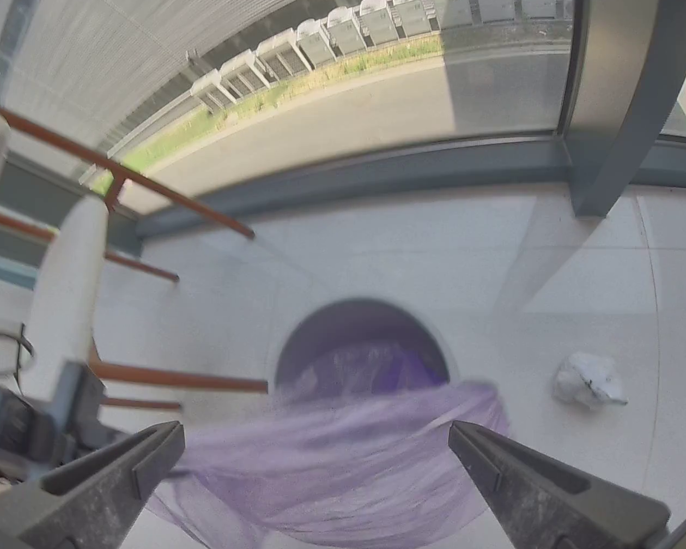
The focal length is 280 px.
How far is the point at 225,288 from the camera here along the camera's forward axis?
737 millimetres

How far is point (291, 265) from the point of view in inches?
26.22

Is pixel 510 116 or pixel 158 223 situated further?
pixel 158 223

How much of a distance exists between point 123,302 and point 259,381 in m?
0.879

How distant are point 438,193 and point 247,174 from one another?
50.7 cm

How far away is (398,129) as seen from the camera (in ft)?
1.776

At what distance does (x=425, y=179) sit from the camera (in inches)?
21.44

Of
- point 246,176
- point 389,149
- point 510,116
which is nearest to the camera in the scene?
point 510,116

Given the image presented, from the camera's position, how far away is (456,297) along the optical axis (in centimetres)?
49.9

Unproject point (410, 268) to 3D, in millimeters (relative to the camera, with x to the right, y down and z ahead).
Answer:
(132, -12, 549)

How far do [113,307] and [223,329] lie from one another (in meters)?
0.779

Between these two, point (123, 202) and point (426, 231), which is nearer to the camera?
point (426, 231)

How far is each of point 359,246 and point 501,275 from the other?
0.287m

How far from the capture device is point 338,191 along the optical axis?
2.049 ft

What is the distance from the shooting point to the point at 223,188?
31.25 inches

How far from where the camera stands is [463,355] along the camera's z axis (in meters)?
0.466

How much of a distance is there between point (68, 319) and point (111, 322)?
1.016m

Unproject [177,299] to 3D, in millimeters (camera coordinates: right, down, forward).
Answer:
(-535, 75, 820)

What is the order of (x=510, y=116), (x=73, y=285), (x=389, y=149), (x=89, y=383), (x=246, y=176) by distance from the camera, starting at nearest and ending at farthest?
1. (x=89, y=383)
2. (x=73, y=285)
3. (x=510, y=116)
4. (x=389, y=149)
5. (x=246, y=176)

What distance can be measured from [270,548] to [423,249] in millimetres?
749

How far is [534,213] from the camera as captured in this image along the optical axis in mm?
479

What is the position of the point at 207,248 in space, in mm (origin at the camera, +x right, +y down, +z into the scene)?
(-419, -83, 820)

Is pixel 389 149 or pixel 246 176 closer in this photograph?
pixel 389 149
